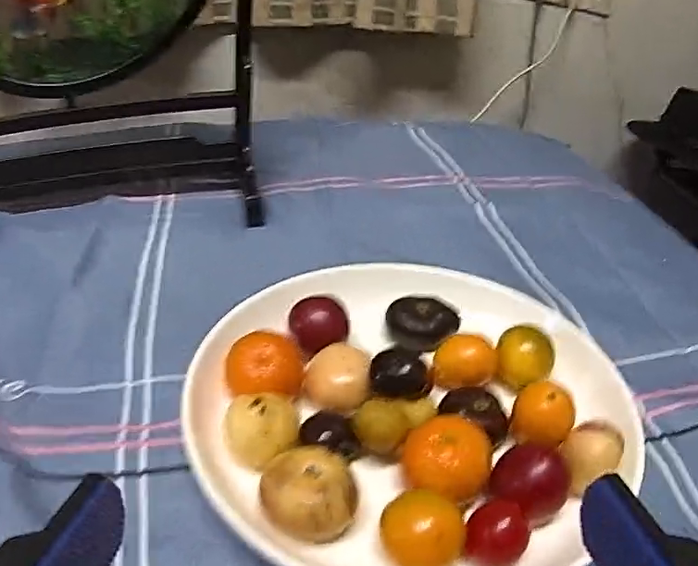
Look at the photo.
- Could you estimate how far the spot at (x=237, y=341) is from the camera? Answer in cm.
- 31.1cm
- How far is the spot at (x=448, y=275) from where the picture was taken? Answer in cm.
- 40.1cm
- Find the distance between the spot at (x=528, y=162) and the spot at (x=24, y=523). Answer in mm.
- 633mm
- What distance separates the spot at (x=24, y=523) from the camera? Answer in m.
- 0.226m
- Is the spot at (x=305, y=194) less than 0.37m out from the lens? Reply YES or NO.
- NO
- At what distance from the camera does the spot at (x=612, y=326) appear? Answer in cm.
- 40.2cm
